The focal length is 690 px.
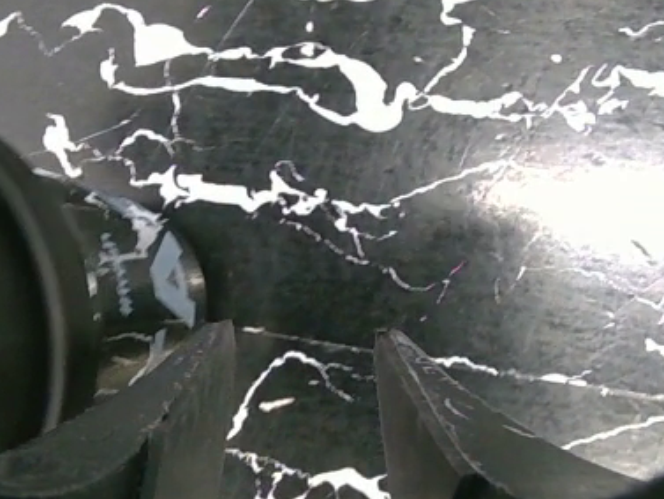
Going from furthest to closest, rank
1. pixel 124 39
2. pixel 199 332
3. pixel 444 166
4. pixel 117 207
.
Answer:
pixel 124 39
pixel 444 166
pixel 117 207
pixel 199 332

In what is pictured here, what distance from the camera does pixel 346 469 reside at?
0.704 feet

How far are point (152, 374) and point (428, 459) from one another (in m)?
0.049

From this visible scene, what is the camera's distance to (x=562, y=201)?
20.0cm

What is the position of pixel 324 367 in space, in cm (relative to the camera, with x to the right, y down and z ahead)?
(-0.2, 3.7, 21.6)

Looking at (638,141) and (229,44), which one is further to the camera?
(229,44)

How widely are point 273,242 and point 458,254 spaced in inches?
2.28

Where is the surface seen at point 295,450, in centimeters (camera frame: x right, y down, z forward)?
(-1.2, 6.4, 21.8)

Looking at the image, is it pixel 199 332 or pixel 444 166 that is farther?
pixel 444 166

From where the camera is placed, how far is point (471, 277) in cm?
20.6

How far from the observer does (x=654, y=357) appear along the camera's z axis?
7.68 inches

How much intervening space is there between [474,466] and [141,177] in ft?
0.586

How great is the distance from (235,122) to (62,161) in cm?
6.4

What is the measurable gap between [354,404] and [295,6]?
0.415 feet

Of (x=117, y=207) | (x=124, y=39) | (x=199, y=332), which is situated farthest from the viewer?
(x=124, y=39)

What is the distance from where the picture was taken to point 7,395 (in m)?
0.119

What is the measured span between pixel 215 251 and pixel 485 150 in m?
0.090

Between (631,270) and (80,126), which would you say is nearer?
(631,270)

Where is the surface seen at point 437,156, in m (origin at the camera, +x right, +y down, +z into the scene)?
(0.032, -0.028, 0.208)

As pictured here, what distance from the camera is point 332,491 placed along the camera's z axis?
0.707 ft

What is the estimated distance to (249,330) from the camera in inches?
8.70

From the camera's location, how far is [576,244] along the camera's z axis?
0.200 m

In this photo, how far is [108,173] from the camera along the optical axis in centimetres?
23.2
